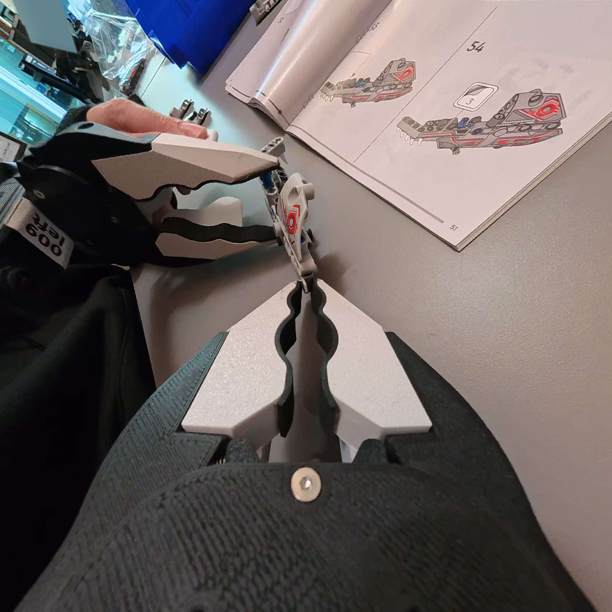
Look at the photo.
Now find how far the booklet seen at 430,99 is from the spot at 303,486. -> 0.210 meters
distance camera the assembly seen at 295,228 -> 0.123 meters
Which of the two, the bench seen at 463,331 or the booklet seen at 430,99, is further from the camera? -> the booklet
How far back from the lens is the spot at 239,277? -> 0.211 meters
How far is the spot at 470,400 from where the picture was taken? -> 0.106 meters
